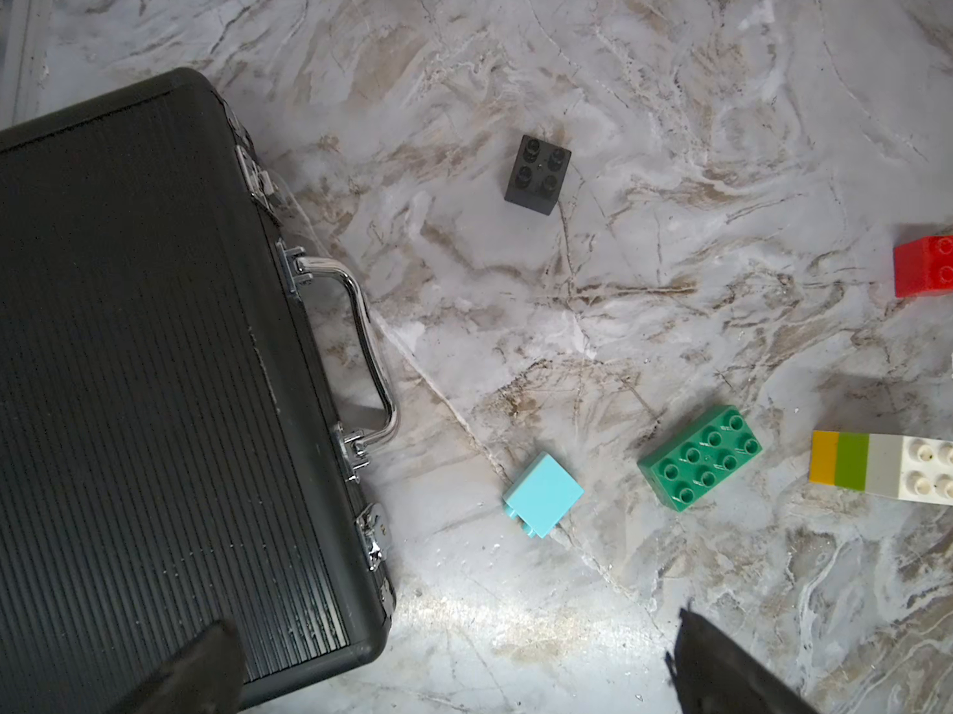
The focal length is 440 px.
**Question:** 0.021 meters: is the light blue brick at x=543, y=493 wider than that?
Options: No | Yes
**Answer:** Yes

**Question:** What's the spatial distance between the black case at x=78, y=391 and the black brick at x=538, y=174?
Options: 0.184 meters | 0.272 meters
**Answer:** 0.272 meters

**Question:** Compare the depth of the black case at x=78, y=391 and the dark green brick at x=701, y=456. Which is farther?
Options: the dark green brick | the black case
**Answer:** the dark green brick

